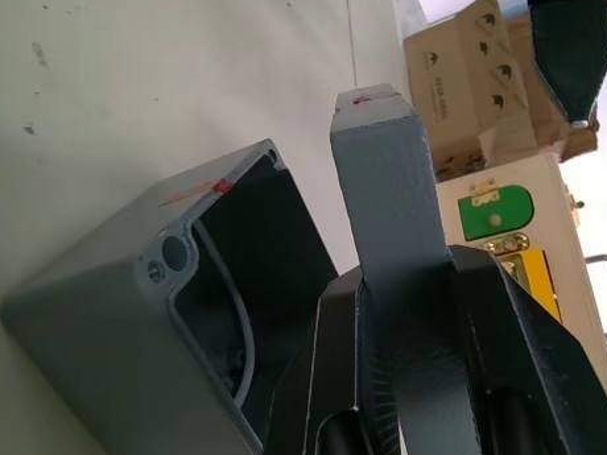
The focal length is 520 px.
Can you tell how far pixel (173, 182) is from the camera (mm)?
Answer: The depth is 151 mm.
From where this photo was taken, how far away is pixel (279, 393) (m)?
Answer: Depth: 0.068 m.
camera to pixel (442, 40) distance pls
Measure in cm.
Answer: Its depth is about 53.3 cm.
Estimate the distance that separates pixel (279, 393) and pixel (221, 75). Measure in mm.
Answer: Just about 171 mm.
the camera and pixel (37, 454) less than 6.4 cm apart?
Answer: No.
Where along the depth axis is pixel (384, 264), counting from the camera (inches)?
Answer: Pixel (384, 264) sits about 3.4 in away.
